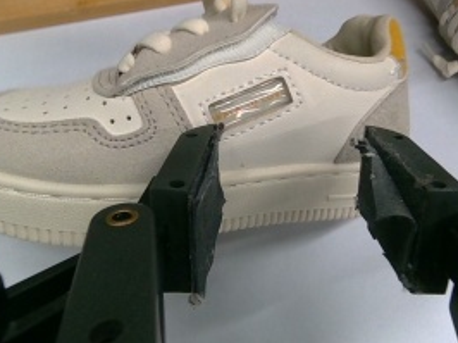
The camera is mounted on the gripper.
**Could you tell me how long the small metallic tag at (250, 104) is in the real world? (Unit: millimetres) Just the number.**
28

**In the real world, how wide is the small metallic tag at (250, 104)? (Unit: millimetres) Just the number.**
10

**How far is the small metallic tag at (250, 104) from where the picture was taken? (Unit: millimetres) Just the number.**
124

